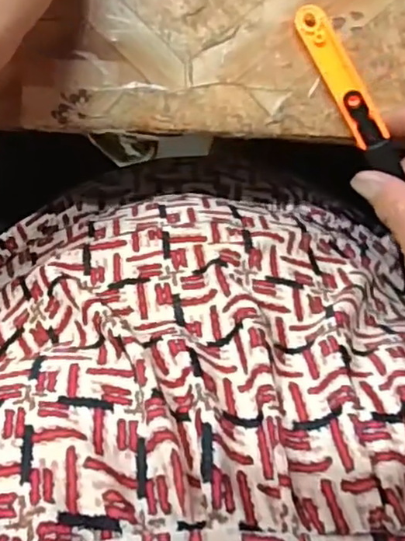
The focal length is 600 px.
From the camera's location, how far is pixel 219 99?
29.9cm

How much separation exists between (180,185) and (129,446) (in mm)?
223

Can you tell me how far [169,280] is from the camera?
0.949 feet

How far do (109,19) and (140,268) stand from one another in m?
0.12

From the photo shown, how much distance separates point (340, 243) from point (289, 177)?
0.11 metres

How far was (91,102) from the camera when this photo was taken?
0.961ft

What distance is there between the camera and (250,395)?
23.6 cm

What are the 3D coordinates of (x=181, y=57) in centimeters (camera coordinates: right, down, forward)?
(-1.0, -10.9, 29.2)

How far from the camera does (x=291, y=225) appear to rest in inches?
13.53

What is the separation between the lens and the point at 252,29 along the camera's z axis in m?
0.29

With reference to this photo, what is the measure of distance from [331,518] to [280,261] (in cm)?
13.5

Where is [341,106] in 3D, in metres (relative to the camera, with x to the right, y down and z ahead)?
(0.069, -0.083, 0.297)

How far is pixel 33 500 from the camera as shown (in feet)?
0.60

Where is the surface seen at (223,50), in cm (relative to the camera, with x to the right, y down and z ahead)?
(1.1, -11.2, 29.4)

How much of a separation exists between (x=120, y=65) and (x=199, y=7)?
50 mm

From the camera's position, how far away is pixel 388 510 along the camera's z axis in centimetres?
20.2

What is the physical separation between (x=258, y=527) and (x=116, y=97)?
199mm

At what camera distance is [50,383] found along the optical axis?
221 millimetres
